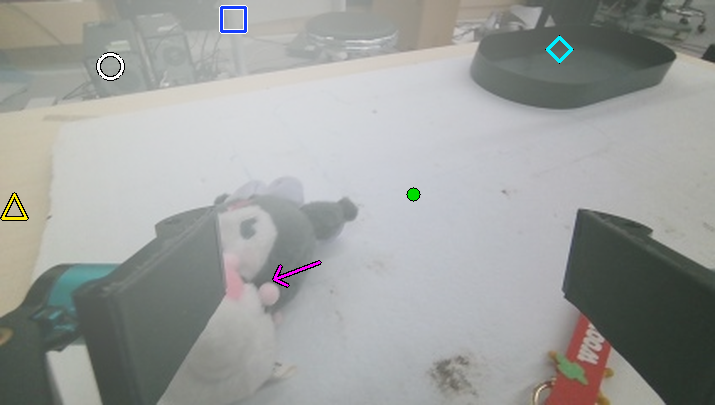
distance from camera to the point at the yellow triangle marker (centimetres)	24.6
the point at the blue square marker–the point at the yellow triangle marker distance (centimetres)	160.9
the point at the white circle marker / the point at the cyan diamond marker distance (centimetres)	132.8
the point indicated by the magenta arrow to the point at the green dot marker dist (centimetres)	14.2
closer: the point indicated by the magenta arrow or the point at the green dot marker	point indicated by the magenta arrow
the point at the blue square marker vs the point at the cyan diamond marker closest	point at the cyan diamond marker
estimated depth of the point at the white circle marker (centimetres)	121.1
